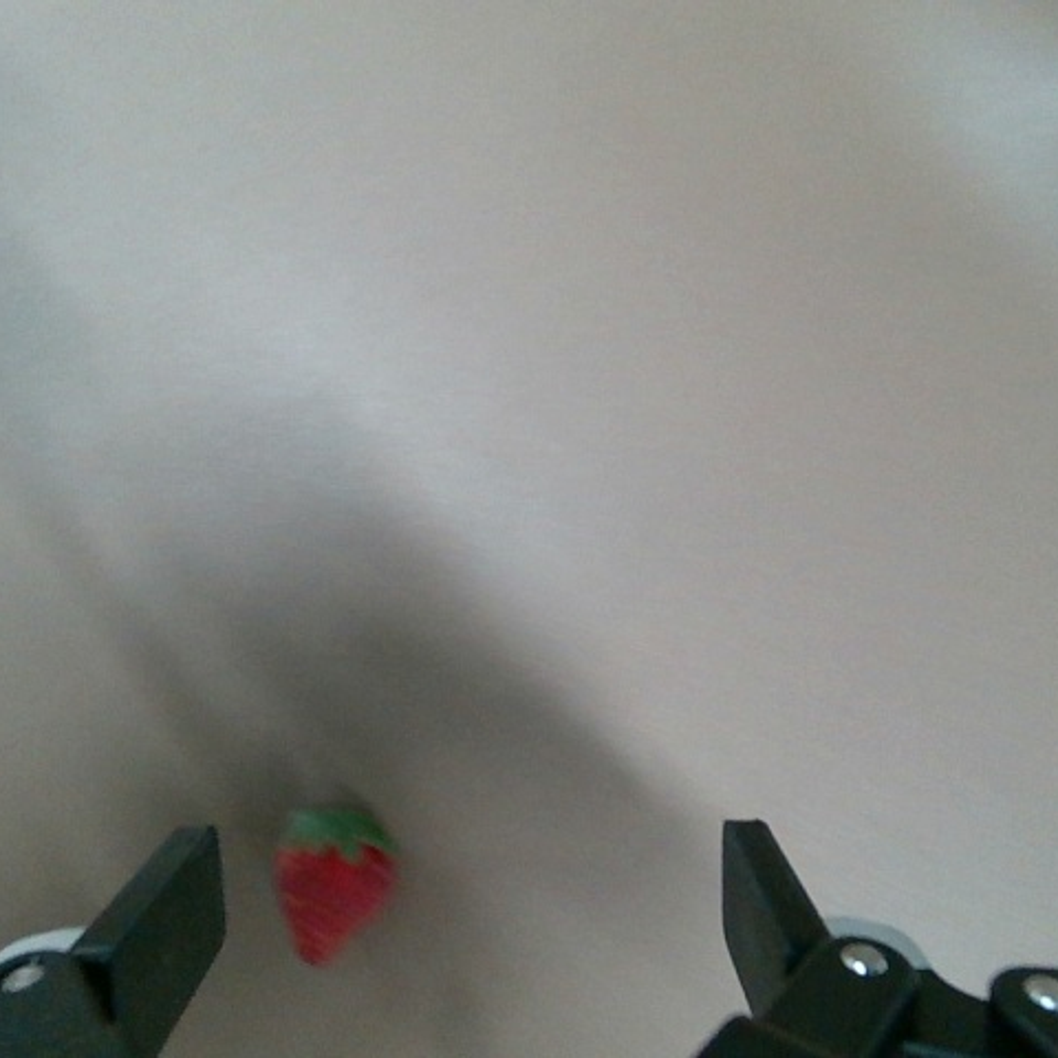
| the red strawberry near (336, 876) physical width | 34 mm |
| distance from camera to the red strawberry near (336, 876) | 229 mm |
